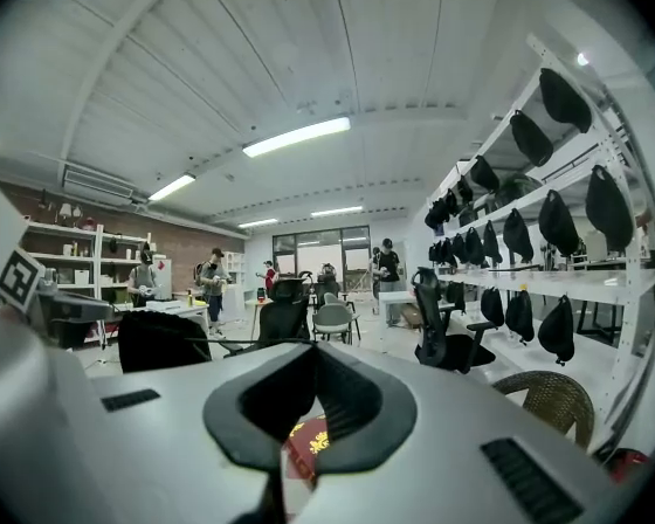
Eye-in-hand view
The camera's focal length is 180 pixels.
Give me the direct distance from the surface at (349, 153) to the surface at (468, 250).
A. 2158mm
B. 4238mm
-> A. 2158mm
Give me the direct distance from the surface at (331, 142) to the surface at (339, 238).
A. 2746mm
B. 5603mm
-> A. 2746mm
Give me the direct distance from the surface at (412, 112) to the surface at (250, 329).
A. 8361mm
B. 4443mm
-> B. 4443mm
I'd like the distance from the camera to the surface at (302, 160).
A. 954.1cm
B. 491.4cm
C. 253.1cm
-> C. 253.1cm
